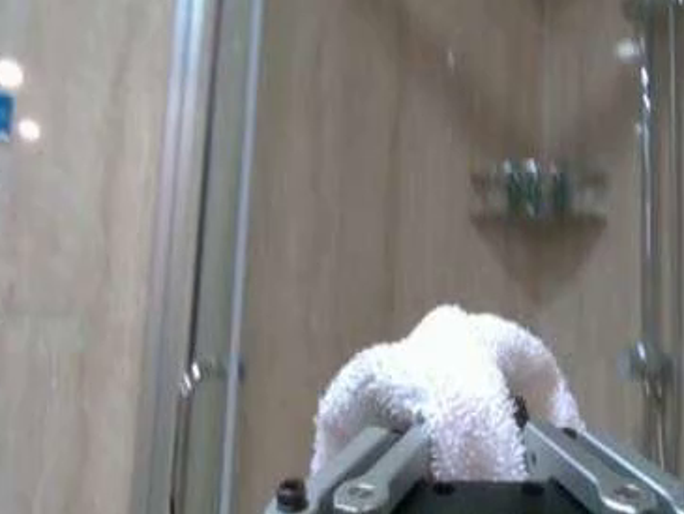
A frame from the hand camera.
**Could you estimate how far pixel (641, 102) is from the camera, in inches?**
I'd estimate 44.0 in.

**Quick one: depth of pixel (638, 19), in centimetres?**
115.1 cm or so.

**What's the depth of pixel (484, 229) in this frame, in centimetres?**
Somewhere near 130.6 cm.

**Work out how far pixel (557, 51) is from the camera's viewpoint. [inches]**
About 55.8 in from the camera.

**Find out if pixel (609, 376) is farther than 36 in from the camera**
yes

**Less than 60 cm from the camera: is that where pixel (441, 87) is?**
no

